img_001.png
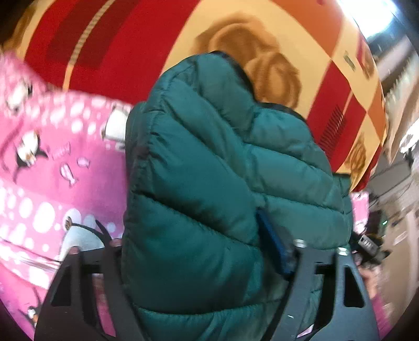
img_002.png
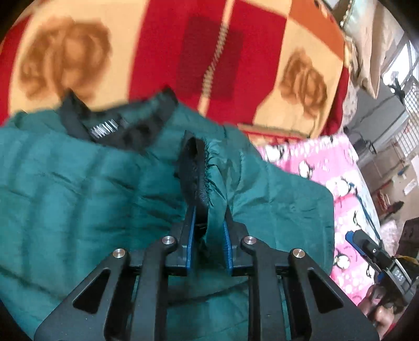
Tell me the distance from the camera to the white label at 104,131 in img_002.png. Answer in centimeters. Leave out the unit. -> 16.8
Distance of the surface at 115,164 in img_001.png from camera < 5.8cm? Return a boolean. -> false
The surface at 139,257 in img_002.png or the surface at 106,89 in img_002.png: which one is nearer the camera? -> surface at 139,257 in img_002.png
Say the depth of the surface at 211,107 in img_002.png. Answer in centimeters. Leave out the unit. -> 25.3
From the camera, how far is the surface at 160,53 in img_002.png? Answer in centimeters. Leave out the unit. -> 18.1
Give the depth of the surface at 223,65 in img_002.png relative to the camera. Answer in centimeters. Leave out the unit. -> 22.4
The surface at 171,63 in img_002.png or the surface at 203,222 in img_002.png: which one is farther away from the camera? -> surface at 171,63 in img_002.png
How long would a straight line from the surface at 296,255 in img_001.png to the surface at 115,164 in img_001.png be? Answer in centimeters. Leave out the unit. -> 15.8
